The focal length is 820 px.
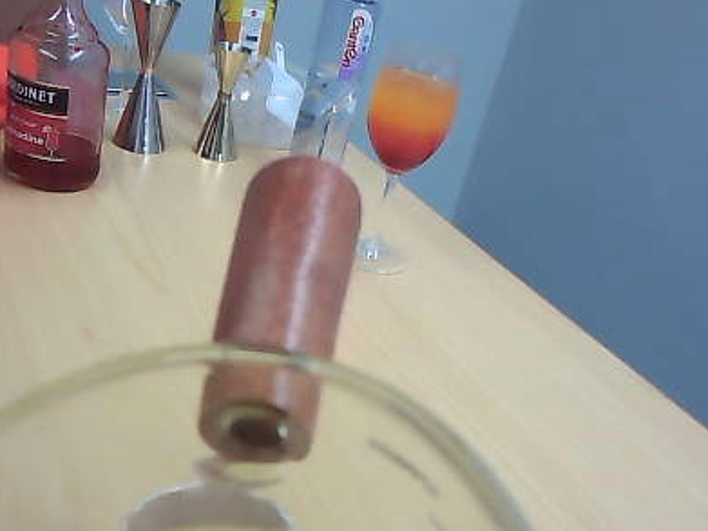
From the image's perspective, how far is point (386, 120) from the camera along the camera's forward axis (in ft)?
2.466

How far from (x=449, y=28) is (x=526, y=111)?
0.337 meters

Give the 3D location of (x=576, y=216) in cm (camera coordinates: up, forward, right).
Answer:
(13.4, 231.6, 61.4)

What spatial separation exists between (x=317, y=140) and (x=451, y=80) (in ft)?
0.815

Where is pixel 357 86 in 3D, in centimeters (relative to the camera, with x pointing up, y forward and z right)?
(20.2, 93.7, 0.4)

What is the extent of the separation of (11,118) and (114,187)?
117mm

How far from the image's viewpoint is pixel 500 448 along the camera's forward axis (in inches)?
23.22

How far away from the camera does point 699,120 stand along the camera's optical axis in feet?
6.425

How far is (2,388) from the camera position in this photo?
51.5 centimetres

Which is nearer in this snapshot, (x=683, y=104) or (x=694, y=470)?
(x=694, y=470)

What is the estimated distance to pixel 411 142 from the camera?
75.1 cm

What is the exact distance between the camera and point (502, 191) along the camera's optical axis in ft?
8.592

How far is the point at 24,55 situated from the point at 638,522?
2.066 feet

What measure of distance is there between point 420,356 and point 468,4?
1982 millimetres

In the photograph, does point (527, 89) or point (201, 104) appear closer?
point (201, 104)

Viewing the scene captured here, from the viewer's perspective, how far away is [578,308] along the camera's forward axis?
230.1 cm

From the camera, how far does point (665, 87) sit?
80.75 inches

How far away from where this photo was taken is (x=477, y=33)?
99.29 inches

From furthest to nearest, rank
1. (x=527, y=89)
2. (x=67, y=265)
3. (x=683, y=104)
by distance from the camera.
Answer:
(x=527, y=89) → (x=683, y=104) → (x=67, y=265)

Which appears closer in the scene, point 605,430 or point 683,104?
point 605,430

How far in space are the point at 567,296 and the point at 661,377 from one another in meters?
0.391

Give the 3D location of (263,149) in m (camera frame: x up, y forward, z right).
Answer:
(0.147, 1.044, -0.115)

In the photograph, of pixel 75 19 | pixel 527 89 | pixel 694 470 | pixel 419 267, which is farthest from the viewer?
pixel 527 89
